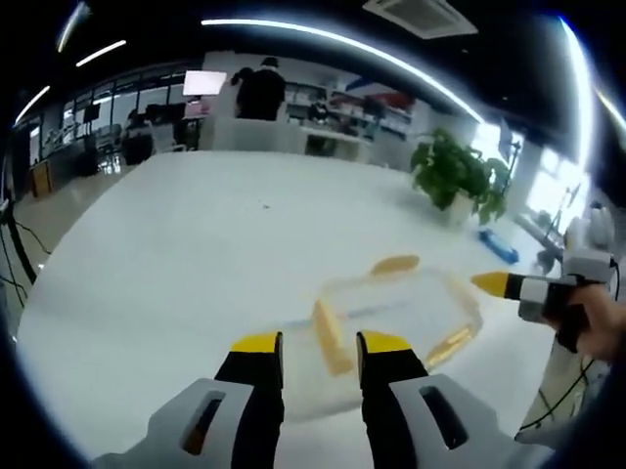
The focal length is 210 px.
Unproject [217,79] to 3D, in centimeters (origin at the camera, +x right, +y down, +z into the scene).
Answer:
(-112.3, -174.0, 160.2)

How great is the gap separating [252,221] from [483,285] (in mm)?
387

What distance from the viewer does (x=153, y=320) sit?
165mm

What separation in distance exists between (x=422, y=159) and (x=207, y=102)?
90.27 inches

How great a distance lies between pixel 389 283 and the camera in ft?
1.00

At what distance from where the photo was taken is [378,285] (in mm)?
297

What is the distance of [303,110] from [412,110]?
220.4 centimetres

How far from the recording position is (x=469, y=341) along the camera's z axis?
21.7 cm

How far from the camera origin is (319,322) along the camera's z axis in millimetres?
225

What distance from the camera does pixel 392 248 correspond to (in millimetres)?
396

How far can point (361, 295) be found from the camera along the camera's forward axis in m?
0.28

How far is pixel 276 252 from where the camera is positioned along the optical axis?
12.58 inches

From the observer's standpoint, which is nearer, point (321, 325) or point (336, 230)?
point (321, 325)

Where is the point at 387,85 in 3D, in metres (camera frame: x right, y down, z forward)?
(1.314, -2.881, 3.029)

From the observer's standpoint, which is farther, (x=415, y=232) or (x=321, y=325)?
(x=415, y=232)

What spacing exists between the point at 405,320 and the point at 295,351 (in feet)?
0.49

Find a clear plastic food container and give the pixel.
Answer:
(401, 318)

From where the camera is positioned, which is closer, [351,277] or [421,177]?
[351,277]
